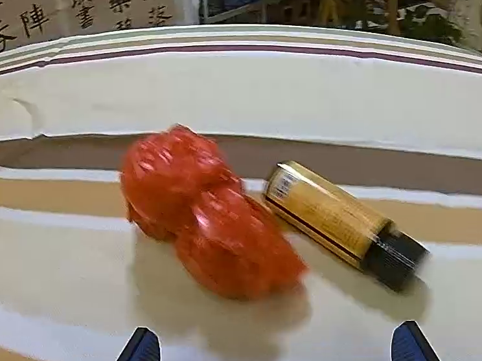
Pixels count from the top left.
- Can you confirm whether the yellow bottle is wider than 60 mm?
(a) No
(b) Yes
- a
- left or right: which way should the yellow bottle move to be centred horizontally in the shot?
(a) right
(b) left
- b
